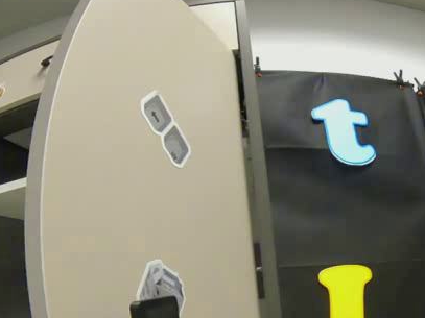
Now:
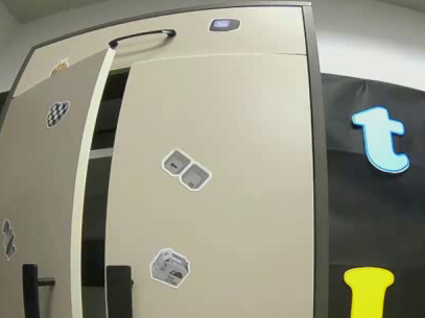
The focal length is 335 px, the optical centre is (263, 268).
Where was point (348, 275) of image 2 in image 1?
[322, 275]
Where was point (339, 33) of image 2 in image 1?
[296, 30]
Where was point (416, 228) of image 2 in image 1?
[389, 220]
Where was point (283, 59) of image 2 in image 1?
[214, 57]
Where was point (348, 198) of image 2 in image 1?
[317, 196]
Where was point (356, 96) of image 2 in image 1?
[314, 90]
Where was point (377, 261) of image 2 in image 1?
[352, 257]
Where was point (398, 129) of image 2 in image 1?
[360, 120]
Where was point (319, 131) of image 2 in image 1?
[253, 126]
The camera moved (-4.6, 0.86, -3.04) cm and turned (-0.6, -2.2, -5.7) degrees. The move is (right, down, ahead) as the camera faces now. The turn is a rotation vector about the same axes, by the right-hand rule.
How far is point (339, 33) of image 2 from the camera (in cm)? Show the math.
In image 1: (296, 30)
Lens distortion: too large to triangulate
Depth by eye ≈ 128.3 cm
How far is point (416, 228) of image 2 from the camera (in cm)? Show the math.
In image 1: (389, 220)
Lens distortion: too large to triangulate
Depth by eye ≈ 99.3 cm
